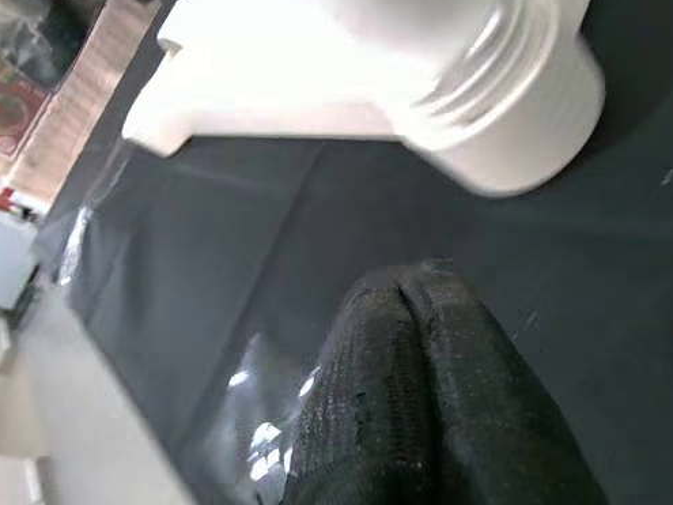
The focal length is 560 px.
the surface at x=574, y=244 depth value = 144 millimeters
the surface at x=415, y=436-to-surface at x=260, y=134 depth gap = 255 millimeters
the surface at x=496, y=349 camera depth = 68 millimeters
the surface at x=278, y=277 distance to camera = 248 millimeters
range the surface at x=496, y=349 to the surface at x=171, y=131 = 361 millimeters
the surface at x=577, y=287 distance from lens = 139 millimeters
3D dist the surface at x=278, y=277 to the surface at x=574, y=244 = 139 millimeters
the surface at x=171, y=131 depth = 388 millimeters
